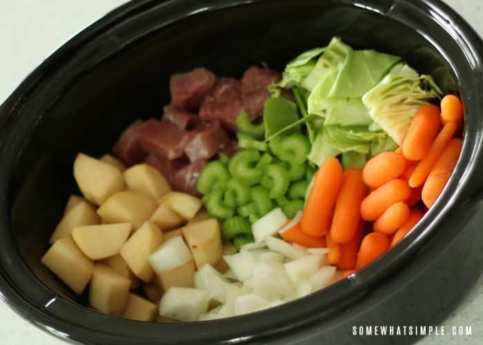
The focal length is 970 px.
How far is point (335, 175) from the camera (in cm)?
59.2
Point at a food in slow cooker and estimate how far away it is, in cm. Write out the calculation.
Location: (256, 186)
Opposite edges: (52, 269), (459, 103)
Span in pixels = sqrt((459 - 52)^2 + (269 - 103)^2) = 440 px
Real span: about 28.2 cm
Distance from the camera = focal length * real span / span in pixels = 970 * 28.2 / 440 = 62.2 cm
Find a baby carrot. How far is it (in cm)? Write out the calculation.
Location: (322, 199)
Opposite edges: (310, 235), (334, 158)
Span in pixels = sqrt((334 - 310)^2 + (235 - 158)^2) = 81 px
Real span: about 5.0 cm
Distance from the camera = focal length * real span / span in pixels = 970 * 5.0 / 81 = 59.9 cm
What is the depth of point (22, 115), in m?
0.636
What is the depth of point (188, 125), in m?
0.686
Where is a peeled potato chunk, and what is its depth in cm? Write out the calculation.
Location: (142, 250)
Opposite edges: (136, 275), (149, 221)
Span in pixels = sqrt((149 - 136)^2 + (275 - 221)^2) = 56 px
Real span: about 3.5 cm
Distance from the camera = focal length * real span / span in pixels = 970 * 3.5 / 56 = 60.6 cm
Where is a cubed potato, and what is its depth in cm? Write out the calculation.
Location: (101, 239)
Opposite edges: (76, 243), (128, 235)
Span in pixels = sqrt((128 - 76)^2 + (243 - 235)^2) = 53 px
Real span: about 3.4 cm
Distance from the camera = focal length * real span / span in pixels = 970 * 3.4 / 53 = 62.2 cm
